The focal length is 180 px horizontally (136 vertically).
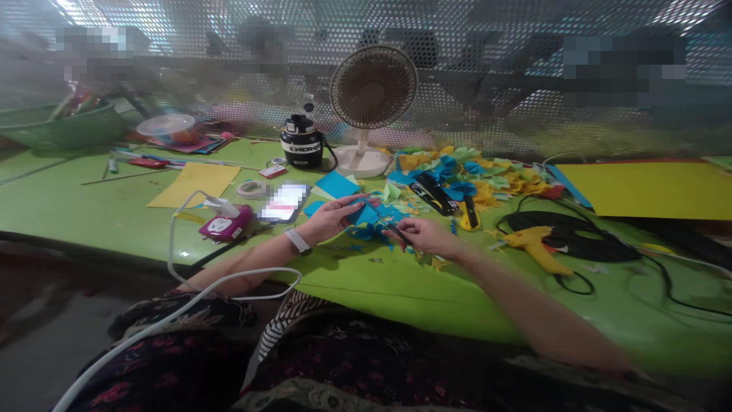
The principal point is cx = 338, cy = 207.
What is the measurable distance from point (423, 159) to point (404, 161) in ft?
0.18

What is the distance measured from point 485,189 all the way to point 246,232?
0.60 metres

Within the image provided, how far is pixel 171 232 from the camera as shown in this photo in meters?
0.22

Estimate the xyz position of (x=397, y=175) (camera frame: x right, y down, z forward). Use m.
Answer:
(0.177, -0.128, 0.532)

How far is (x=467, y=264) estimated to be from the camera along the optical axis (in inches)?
9.81

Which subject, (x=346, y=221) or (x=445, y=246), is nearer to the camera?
(x=445, y=246)

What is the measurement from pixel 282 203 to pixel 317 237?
0.588 feet

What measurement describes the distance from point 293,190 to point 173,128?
50.5 cm

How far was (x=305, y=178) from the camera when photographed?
0.51 m

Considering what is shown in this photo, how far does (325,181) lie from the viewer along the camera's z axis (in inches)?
19.52

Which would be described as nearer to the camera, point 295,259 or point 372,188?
point 295,259

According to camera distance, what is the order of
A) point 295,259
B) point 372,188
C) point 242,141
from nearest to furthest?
point 295,259 → point 372,188 → point 242,141

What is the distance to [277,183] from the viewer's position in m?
0.48

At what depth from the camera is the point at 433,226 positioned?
10.77 inches

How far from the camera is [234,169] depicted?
533mm

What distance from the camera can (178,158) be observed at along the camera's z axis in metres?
0.56

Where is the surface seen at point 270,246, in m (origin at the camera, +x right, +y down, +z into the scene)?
(-0.104, 0.079, 0.274)

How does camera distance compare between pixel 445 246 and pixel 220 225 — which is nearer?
pixel 445 246

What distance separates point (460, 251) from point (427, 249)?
0.133ft

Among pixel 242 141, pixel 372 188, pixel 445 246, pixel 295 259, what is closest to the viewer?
pixel 445 246

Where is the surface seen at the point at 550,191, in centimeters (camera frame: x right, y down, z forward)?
(56.0, -5.8, 46.8)

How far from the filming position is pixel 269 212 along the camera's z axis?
0.40 metres

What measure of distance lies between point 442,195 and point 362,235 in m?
0.24
